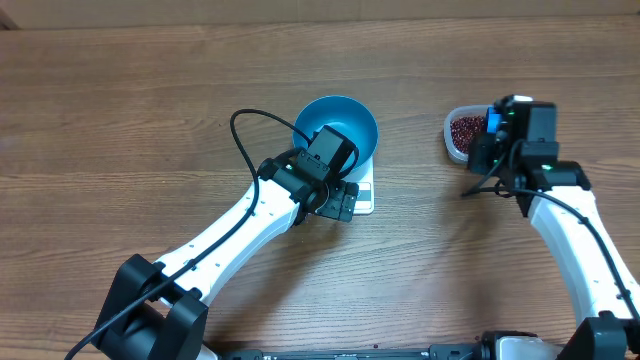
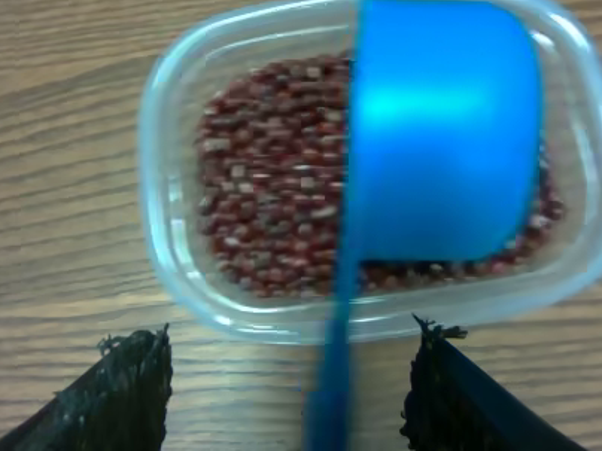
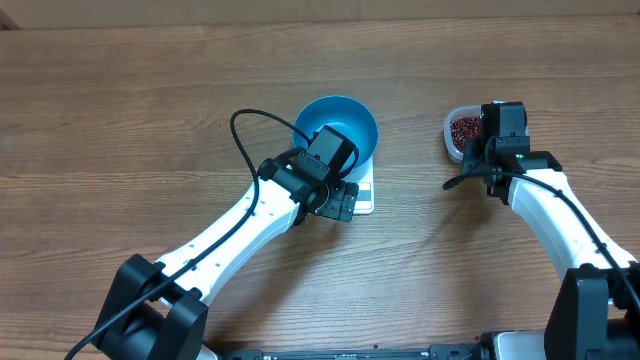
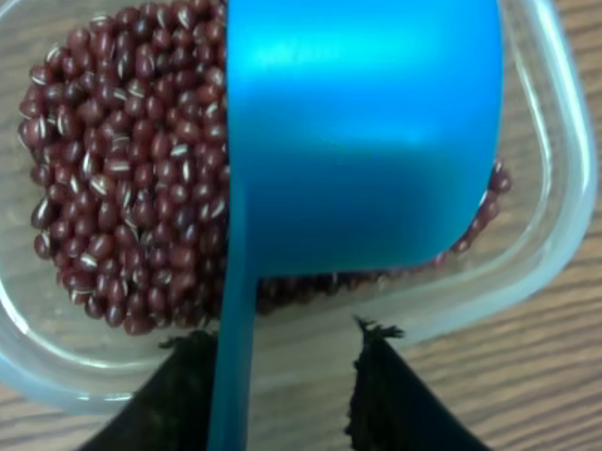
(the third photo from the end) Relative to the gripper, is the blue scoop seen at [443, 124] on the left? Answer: no
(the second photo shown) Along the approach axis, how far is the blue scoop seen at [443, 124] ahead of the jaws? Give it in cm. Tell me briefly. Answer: 4.7 cm ahead.
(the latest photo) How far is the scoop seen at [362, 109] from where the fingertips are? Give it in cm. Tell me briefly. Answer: roughly 5.0 cm
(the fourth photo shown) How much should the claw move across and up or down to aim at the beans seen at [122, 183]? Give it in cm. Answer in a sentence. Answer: Adjust 4.7 cm left and 1.6 cm up.
